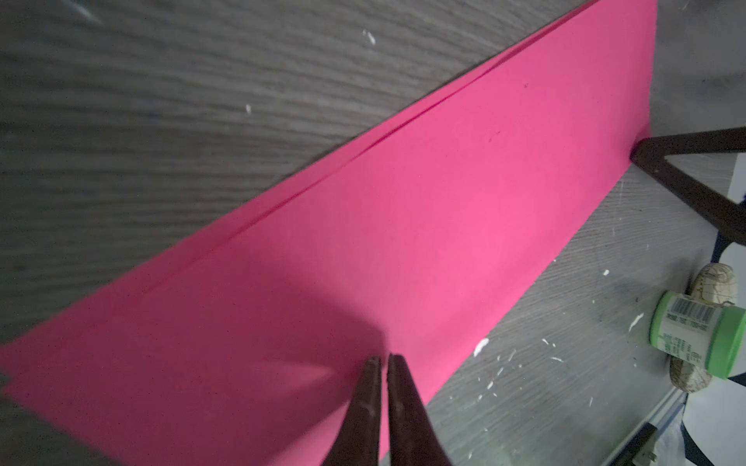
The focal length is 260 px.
<question>Tell me the gap between the fingertips and the larger pink sheet located at (203, 363). Give it in cm.</question>
<answer>5.6</answer>
